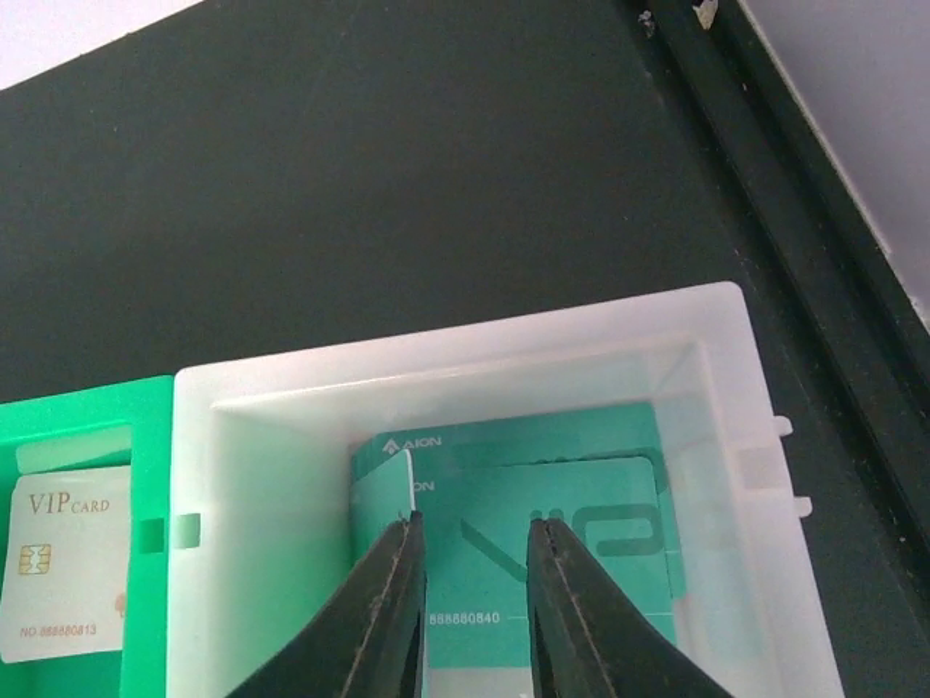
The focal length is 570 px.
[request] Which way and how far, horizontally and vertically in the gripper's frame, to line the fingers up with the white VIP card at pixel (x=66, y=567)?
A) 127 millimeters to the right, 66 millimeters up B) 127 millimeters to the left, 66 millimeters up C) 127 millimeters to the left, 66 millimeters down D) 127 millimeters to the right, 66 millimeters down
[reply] C) 127 millimeters to the left, 66 millimeters down
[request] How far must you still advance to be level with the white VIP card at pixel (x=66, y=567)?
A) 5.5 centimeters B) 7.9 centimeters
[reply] A) 5.5 centimeters
